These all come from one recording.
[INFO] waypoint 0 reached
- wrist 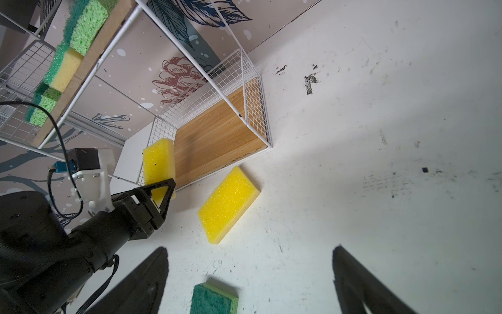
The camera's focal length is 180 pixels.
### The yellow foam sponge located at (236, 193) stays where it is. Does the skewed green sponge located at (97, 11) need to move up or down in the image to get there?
down

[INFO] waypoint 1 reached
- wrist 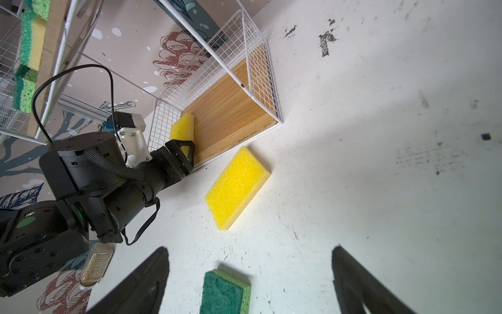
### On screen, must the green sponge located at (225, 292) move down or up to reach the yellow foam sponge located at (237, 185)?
up

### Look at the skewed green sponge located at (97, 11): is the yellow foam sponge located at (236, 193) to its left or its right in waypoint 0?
right

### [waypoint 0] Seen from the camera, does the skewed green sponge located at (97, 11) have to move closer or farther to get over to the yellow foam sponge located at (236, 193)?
farther

